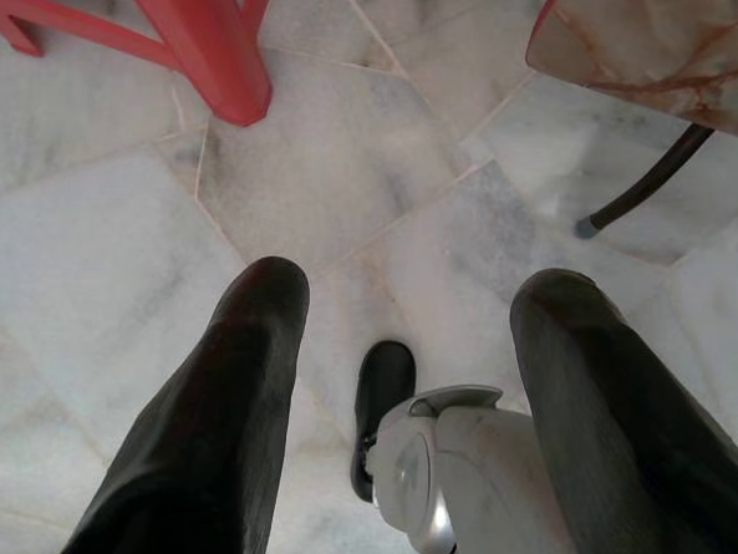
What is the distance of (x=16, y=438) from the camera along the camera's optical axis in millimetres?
643

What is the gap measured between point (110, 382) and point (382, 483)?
44.4 cm

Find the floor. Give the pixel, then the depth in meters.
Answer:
(85, 229), 0.649 meters

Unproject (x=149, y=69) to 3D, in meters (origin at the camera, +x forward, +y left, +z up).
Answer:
(0.654, 0.284, 0.269)

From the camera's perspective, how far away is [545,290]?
95 millimetres

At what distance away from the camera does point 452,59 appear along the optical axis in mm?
665

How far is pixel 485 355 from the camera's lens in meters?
0.655

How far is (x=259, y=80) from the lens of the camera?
0.601m

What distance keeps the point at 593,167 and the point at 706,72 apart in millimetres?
324

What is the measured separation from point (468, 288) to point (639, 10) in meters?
0.393

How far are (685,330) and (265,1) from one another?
66.5cm

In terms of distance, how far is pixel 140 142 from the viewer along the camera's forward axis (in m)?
0.651

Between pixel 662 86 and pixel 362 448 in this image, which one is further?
pixel 362 448

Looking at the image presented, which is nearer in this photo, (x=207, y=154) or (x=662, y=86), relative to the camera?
(x=662, y=86)

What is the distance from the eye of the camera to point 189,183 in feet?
2.137

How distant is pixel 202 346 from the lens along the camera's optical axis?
72 millimetres

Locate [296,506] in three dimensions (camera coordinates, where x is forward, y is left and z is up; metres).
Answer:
(0.641, 0.092, -0.291)

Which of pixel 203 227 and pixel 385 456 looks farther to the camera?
pixel 203 227
